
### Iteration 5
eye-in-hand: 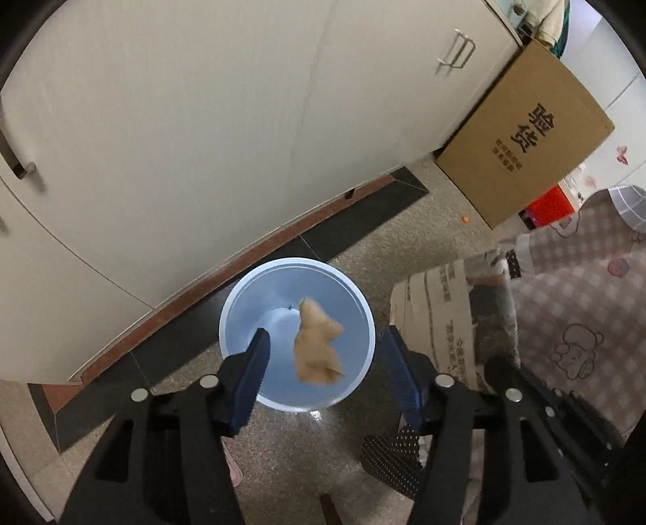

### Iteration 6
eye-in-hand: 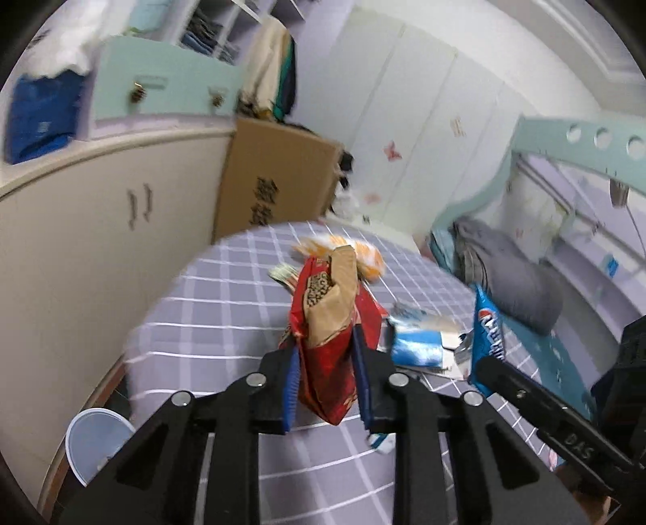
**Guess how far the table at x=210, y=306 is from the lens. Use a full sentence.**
Seen from the camera, the table at x=210, y=306 lies at a depth of 22.2 cm.

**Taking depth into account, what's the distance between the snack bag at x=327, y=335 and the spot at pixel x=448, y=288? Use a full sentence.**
The estimated distance from the spot at pixel x=448, y=288 to the snack bag at x=327, y=335 is 41.6 cm.

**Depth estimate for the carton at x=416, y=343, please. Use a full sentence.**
In camera coordinates, the carton at x=416, y=343 has a depth of 24.4 cm.

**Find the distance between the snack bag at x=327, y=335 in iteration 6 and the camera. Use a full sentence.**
In camera coordinates, the snack bag at x=327, y=335 in iteration 6 has a depth of 10.2 cm.

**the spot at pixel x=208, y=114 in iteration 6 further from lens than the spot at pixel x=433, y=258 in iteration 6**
No

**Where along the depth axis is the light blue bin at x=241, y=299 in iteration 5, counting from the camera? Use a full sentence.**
Relative to the camera, the light blue bin at x=241, y=299 in iteration 5 sits at a depth of 39.4 cm.

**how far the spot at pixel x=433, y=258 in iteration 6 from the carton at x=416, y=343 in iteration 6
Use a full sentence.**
The vector from the spot at pixel x=433, y=258 in iteration 6 to the carton at x=416, y=343 in iteration 6 has a length of 143.2 cm.

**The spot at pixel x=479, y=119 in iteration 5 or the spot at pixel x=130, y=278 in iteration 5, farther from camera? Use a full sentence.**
Seen from the camera, of the spot at pixel x=479, y=119 in iteration 5 and the spot at pixel x=130, y=278 in iteration 5 the further one is the spot at pixel x=479, y=119 in iteration 5.

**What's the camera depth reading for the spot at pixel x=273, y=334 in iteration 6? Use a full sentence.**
Looking through the camera, the spot at pixel x=273, y=334 in iteration 6 is about 22.4 cm away.

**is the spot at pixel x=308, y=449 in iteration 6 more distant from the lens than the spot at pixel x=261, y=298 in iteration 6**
No

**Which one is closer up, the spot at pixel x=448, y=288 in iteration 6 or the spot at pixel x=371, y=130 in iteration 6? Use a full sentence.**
Of the spot at pixel x=371, y=130 in iteration 6 and the spot at pixel x=448, y=288 in iteration 6, the one nearer the lens is the spot at pixel x=448, y=288 in iteration 6.

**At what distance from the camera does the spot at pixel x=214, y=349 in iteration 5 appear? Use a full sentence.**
The z-distance from the camera to the spot at pixel x=214, y=349 in iteration 5 is 55.2 cm.

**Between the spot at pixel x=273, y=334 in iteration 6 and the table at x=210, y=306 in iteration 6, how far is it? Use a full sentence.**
The Euclidean distance from the table at x=210, y=306 in iteration 6 to the spot at pixel x=273, y=334 in iteration 6 measures 6.8 cm.

